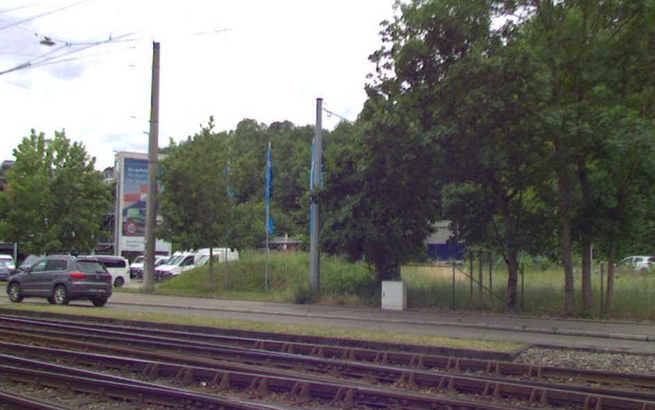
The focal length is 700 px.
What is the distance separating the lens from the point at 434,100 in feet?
71.9

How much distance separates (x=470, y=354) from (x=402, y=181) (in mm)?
12137

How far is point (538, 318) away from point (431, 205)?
5923 mm

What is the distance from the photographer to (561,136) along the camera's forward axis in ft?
69.8

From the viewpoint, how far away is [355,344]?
497 inches

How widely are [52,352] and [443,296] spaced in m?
17.1

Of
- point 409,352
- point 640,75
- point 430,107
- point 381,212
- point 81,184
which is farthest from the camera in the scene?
point 81,184

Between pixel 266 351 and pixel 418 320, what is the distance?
948 centimetres

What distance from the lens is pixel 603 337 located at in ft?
58.5

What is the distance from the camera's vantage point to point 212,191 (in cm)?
3146

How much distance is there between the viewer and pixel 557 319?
2125 centimetres

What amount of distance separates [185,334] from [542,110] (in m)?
13.0

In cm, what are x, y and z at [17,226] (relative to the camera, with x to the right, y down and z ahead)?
(-1609, 110, 3522)

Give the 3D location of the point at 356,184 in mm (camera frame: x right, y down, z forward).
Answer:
(1038, -717, 25552)

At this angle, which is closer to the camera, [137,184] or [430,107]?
[430,107]

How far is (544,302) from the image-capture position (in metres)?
22.6

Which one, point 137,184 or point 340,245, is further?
point 137,184

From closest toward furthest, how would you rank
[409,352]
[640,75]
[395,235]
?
[409,352], [640,75], [395,235]

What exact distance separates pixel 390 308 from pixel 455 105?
7590 millimetres

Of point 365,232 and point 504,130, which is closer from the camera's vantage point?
point 504,130

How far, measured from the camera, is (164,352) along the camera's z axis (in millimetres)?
11770

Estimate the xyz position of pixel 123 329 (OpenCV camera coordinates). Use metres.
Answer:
(-4.30, 2.55, 14.38)

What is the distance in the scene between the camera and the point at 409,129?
21889 millimetres
